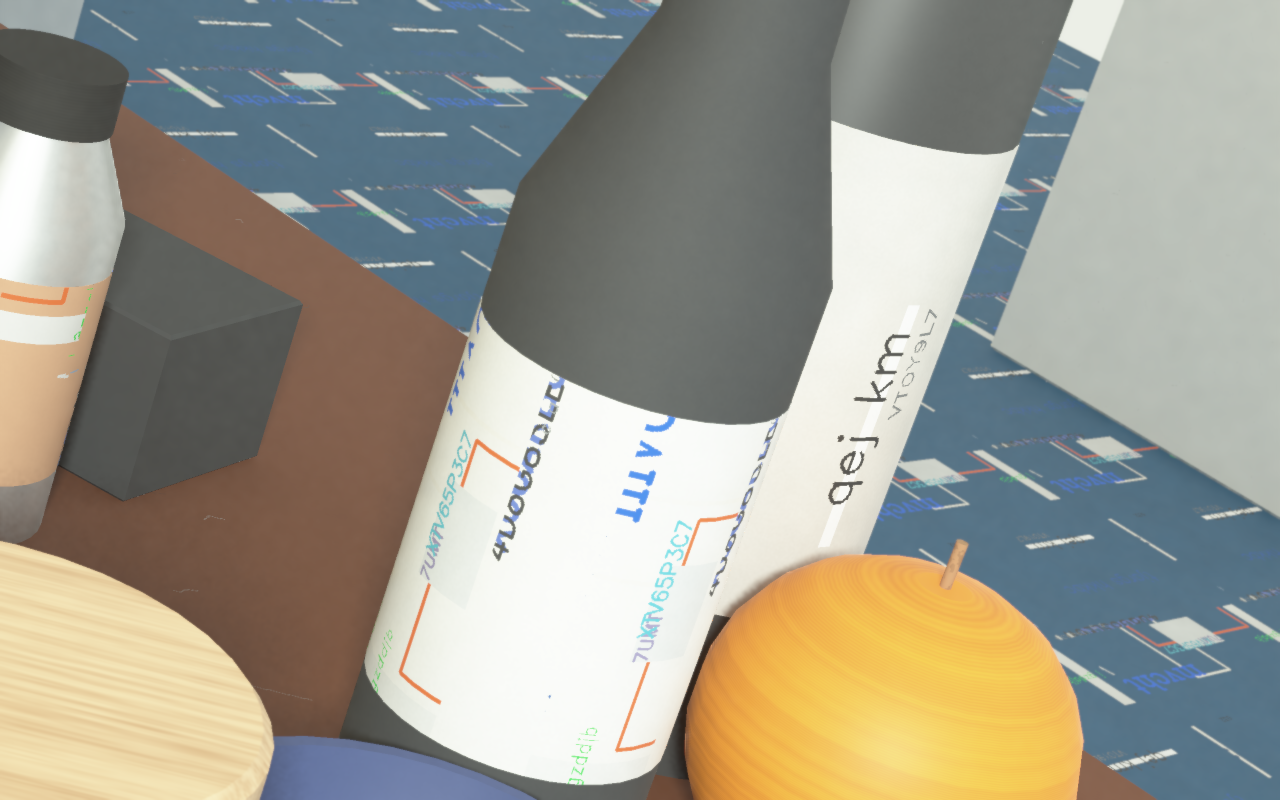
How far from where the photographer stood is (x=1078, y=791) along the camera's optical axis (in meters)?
0.772

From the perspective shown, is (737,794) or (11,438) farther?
(11,438)

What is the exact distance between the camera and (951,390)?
366.2cm

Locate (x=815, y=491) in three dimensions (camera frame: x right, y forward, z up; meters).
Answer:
(0.037, 0.690, -0.019)

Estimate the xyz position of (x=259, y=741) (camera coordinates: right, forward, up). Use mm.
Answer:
(-51, 441, -46)

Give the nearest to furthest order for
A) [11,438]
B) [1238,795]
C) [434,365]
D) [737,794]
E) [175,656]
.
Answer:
[175,656] < [737,794] < [11,438] < [434,365] < [1238,795]

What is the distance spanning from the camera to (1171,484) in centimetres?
360.7

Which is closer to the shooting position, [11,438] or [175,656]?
[175,656]

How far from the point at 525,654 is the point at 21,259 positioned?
157 mm

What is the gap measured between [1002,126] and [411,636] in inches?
6.59

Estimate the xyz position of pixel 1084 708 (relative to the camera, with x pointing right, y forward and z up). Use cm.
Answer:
(40.0, 295.4, -27.7)

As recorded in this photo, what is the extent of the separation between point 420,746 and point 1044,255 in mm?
3236

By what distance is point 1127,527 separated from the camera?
3433 millimetres

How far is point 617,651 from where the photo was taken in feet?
1.950

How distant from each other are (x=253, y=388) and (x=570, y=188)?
0.727 ft

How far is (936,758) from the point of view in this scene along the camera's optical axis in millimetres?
630

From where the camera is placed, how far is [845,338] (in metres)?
0.675

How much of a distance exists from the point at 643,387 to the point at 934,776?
10.8 centimetres

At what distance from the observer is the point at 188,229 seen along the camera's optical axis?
92.9 cm

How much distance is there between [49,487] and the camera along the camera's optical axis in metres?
0.718

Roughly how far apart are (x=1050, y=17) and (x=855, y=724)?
0.493 feet

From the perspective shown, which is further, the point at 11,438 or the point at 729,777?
the point at 11,438

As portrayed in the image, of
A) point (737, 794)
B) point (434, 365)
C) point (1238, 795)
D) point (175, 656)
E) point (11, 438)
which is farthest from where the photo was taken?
point (1238, 795)
